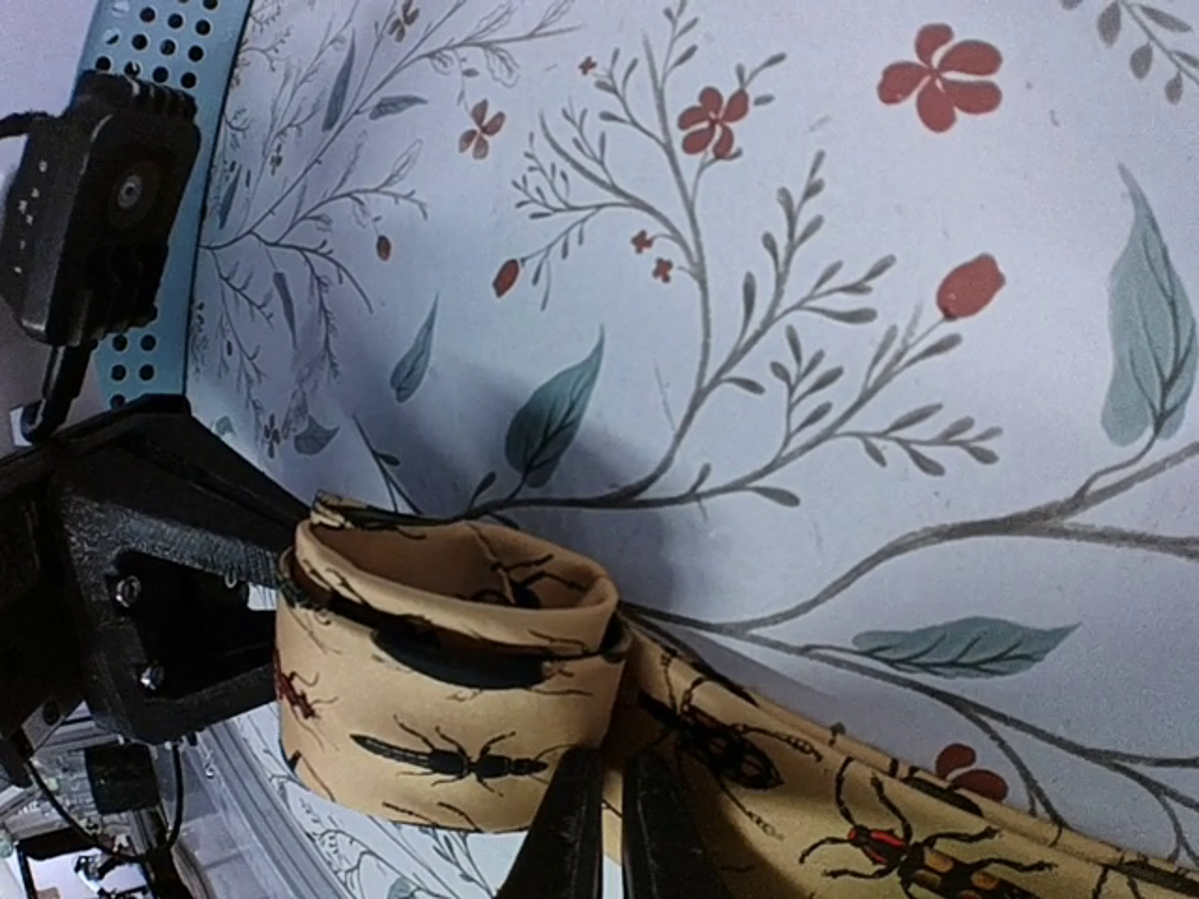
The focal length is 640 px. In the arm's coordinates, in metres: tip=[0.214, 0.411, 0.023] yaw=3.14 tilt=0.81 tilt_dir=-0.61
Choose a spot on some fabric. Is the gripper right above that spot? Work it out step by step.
Fabric: at (456, 654)
Going straight down, the gripper lands at: (653, 747)
Offset right in the image: about -0.008 m
Offset up in the image: about 0.025 m
Image right, in the arm's axes = (cos(yaw), sin(yaw)) = (cos(3.14), sin(3.14)) = (-1.000, 0.002)
Image up, in the arm's axes = (-sin(yaw), cos(yaw)) = (-0.002, -1.000)
Move = offset right * image right + offset up * image up = -0.008 * (-1.000, 0.002) + 0.025 * (-0.002, -1.000) = (0.008, -0.025) m
Target = tip + move = (0.214, 0.411) + (0.008, -0.025) = (0.222, 0.386) m
Length of the move = sqrt(0.008^2 + (-0.025)^2) = 0.026 m
Lined up (within 0.02 m)? 0.026 >= 0.02, so no
